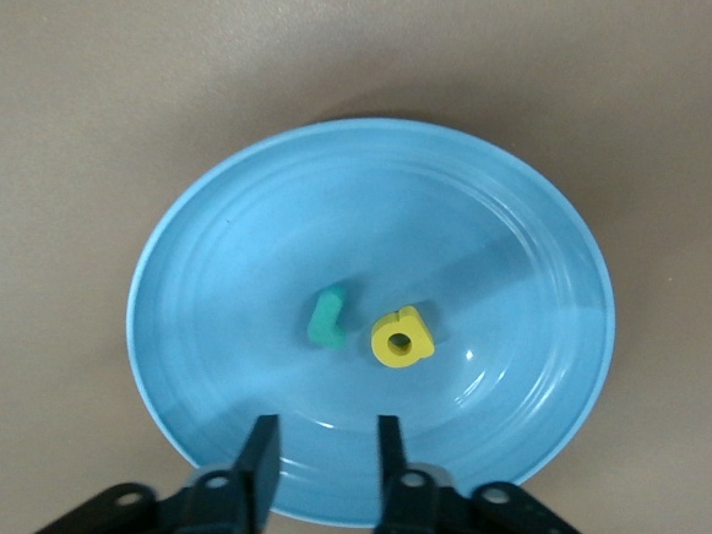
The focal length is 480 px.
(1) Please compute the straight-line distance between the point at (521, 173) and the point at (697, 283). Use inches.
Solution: 4.4 in
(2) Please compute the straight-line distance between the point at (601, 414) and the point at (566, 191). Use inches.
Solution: 4.8 in
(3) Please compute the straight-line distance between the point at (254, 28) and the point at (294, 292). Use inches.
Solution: 4.0 in
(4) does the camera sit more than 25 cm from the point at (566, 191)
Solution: no
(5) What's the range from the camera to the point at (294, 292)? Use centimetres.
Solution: Approximately 20.4 cm.
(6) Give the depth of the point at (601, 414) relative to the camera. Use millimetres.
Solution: The depth is 240 mm.
